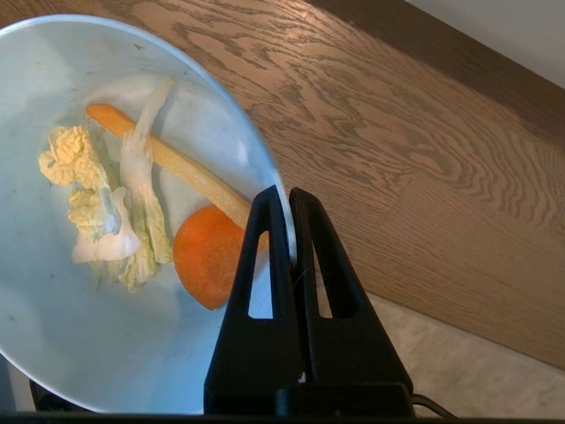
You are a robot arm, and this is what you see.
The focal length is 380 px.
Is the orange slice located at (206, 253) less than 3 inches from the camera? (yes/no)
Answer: No
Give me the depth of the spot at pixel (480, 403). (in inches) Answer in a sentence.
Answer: Measured from the camera, the spot at pixel (480, 403) is 40 inches away.
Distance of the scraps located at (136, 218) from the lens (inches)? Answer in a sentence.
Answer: The distance between the lens and the scraps located at (136, 218) is 6 inches.
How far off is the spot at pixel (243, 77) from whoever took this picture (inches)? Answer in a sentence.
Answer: The spot at pixel (243, 77) lies at roughly 25 inches from the camera.
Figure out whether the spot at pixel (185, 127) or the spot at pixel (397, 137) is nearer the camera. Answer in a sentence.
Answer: Of the spot at pixel (397, 137) and the spot at pixel (185, 127), the one in front from the camera's view is the spot at pixel (185, 127).
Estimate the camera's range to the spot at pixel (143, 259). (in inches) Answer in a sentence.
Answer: In camera coordinates, the spot at pixel (143, 259) has a depth of 6 inches.
